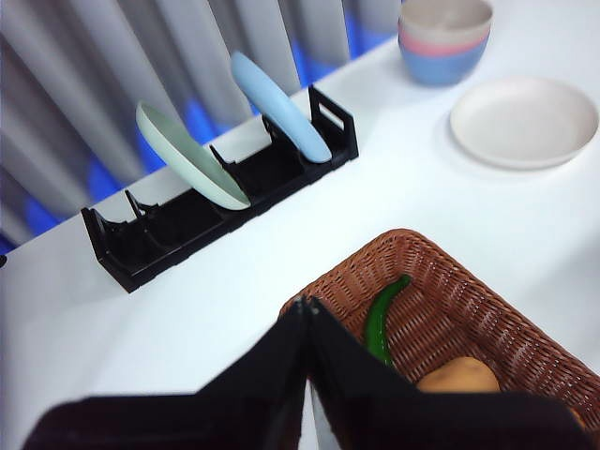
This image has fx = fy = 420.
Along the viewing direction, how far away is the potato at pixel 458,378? 38.2 cm
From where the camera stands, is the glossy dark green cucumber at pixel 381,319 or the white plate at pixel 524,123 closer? the glossy dark green cucumber
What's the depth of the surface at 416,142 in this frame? 67.3 cm
